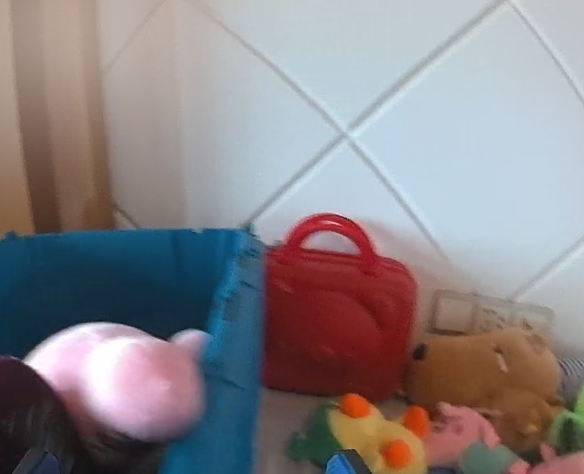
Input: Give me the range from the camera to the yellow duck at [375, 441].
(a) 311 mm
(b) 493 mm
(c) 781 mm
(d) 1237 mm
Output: b
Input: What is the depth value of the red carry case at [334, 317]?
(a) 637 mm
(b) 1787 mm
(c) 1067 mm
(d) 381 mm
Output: a
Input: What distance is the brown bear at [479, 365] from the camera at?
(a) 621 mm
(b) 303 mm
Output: a
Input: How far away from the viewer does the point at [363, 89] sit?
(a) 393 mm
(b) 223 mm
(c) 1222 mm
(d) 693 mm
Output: d
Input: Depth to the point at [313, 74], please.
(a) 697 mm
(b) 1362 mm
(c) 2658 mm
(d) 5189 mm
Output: a
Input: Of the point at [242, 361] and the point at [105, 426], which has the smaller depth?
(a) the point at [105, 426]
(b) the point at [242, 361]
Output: a
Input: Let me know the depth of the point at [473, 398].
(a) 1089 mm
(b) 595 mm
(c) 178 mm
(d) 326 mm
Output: b
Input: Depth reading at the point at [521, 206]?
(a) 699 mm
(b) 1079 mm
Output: a
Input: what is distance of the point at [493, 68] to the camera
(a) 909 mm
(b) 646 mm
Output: b
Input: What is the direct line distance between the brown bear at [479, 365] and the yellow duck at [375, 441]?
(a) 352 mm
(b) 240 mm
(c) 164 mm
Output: b
